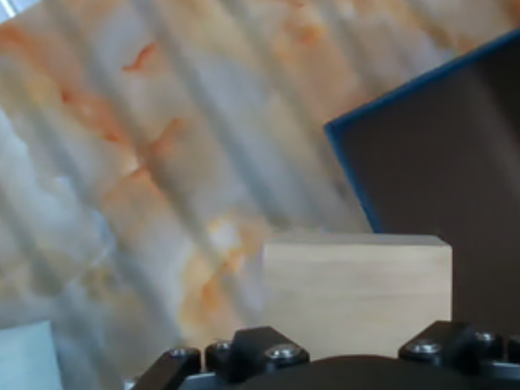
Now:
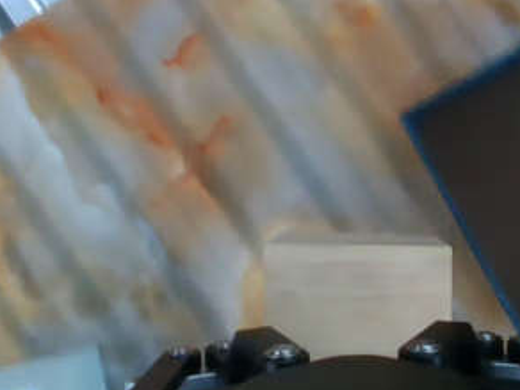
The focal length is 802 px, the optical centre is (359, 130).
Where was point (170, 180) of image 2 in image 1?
[123, 175]
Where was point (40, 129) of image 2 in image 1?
[8, 123]
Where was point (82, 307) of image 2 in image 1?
[38, 286]
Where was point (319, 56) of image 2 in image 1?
[266, 68]
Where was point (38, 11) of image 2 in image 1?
[11, 15]
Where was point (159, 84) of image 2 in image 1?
[119, 87]
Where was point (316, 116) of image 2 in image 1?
[261, 123]
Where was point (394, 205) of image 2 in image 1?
[328, 208]
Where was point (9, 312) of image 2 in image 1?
out of view
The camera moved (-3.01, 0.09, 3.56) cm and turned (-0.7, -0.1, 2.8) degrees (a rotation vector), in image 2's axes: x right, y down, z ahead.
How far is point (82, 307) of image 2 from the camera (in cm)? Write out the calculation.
In image 1: (38, 286)
Lens distortion: small
With the camera's turn undone = (38, 286) rotated by (0.7, 0.1, -2.8) degrees = (48, 291)
Shift in x = 48 - 82 = -34 px
Pixels from centre = 48 - 359 = -311 px
Depth = (focal length * move right - pixels from centre * move ahead) / shift = (802 * (-3.01) - (-311) * 3.56) / (-34) = (-2414.02 - (-1107.16)) / (-34) = -1306.86 / (-34) = 38.4 cm
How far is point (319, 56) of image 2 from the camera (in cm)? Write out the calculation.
In image 1: (266, 68)
Lens distortion: small
With the camera's turn undone = (266, 68) rotated by (0.7, 0.1, -2.8) degrees = (264, 63)
Shift in x = 264 - 319 = -55 px
Pixels from centre = 264 - 359 = -95 px
Depth = (focal length * move right - pixels from centre * move ahead) / shift = (802 * (-3.01) - (-95) * 3.56) / (-55) = (-2414.02 - (-338.2)) / (-55) = -2075.82 / (-55) = 37.7 cm
